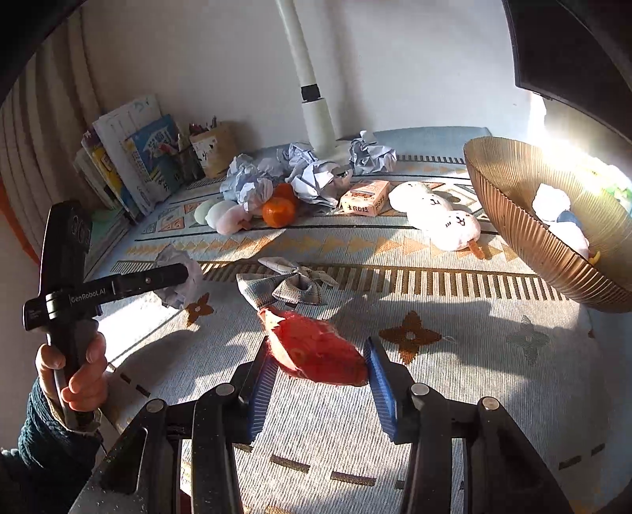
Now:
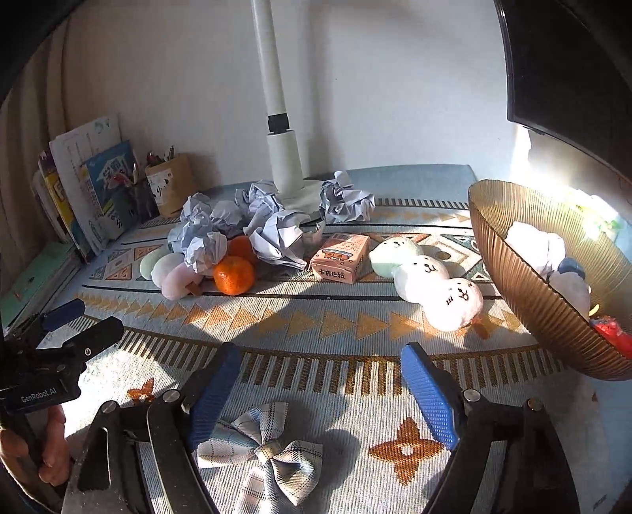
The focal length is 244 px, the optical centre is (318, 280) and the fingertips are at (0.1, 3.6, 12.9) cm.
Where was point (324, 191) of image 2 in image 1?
[353, 147]
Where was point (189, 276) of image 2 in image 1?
[241, 215]
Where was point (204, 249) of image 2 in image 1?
[255, 190]
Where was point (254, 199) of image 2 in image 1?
[293, 156]
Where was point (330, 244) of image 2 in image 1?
[357, 187]
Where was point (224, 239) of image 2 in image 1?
[270, 184]
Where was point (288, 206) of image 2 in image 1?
[322, 161]
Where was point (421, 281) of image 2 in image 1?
[427, 212]
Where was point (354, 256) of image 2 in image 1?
[375, 195]
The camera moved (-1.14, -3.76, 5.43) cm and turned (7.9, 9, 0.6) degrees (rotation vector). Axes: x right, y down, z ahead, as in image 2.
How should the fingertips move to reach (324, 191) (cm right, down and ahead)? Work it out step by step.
In image 1: (353, 147)
Lens distortion: too large to triangulate
Depth ≈ 28.6 cm
Right of the camera ≈ 0.7 cm
Down from the camera ≈ -11.0 cm
From the fingertips = (right, down, depth) − fingertips = (0.7, -11.0, 28.6) − (0.1, 3.6, 12.9) = (0.6, -14.6, 15.7) cm
Between the fingers? no
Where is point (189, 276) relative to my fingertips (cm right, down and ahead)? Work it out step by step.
In image 1: (241, 215)
Lens distortion: too large to triangulate
Depth ≈ 22.4 cm
Right of the camera ≈ -13.2 cm
Down from the camera ≈ -0.4 cm
From the fingertips = (right, down, depth) − fingertips = (-13.2, -0.4, 22.4) − (0.1, 3.6, 12.9) = (-13.3, -4.0, 9.5) cm
Between the fingers? no
